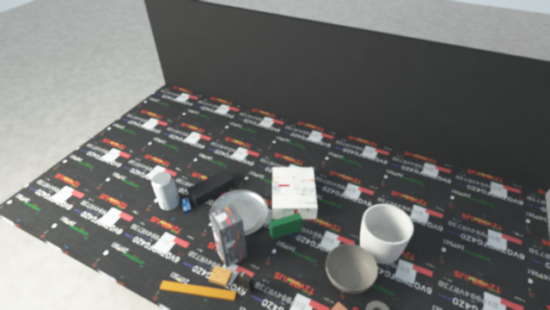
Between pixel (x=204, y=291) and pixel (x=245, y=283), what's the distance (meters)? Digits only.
0.12
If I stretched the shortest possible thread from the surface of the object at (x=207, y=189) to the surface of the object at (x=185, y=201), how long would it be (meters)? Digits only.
0.01
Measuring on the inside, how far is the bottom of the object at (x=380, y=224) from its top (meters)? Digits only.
0.11
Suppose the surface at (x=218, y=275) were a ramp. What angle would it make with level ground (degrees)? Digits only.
1
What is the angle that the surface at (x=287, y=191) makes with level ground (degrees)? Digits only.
0
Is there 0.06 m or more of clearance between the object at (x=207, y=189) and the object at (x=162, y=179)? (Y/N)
N
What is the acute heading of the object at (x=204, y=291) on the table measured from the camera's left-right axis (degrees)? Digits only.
9
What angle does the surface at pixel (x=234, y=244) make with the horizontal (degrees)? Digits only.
90
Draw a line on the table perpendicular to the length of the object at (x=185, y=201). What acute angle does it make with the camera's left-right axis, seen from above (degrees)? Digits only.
17
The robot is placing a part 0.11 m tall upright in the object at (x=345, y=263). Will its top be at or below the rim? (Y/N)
N
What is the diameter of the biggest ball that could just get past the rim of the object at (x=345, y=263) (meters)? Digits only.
0.13
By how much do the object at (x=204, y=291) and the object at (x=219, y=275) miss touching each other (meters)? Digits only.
0.01
